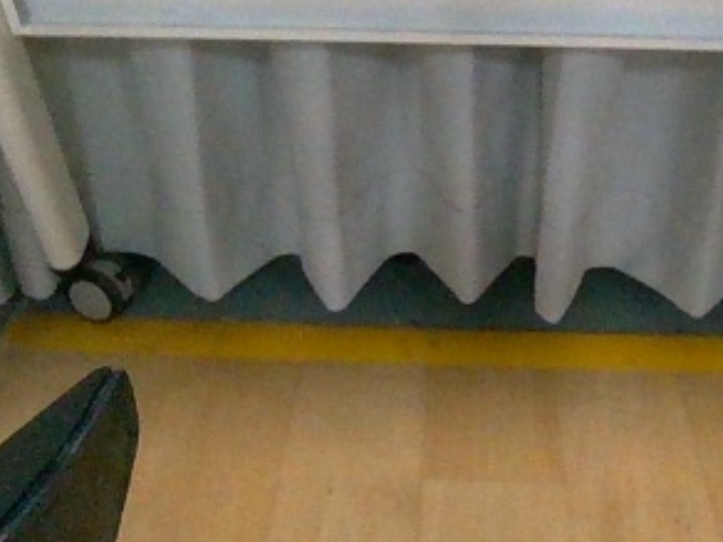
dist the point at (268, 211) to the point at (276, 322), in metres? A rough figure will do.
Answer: 0.11 metres
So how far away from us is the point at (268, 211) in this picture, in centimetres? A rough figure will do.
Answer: 93 centimetres
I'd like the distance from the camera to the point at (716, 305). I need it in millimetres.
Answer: 954 millimetres
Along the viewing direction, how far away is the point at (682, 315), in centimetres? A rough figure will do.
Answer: 95 centimetres
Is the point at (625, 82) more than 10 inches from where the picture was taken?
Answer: yes
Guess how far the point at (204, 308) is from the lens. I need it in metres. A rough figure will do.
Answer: 0.97 metres
